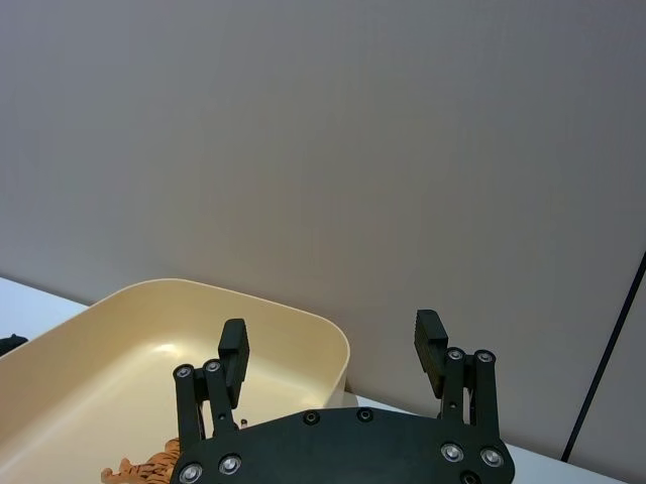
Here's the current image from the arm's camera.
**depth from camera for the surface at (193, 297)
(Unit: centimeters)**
41.2 centimetres

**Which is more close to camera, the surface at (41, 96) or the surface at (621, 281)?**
the surface at (621, 281)

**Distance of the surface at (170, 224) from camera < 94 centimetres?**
yes

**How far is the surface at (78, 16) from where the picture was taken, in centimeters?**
35.2 centimetres

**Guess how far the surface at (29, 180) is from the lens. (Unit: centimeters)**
45.9 centimetres

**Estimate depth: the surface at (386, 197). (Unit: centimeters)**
31.5 centimetres

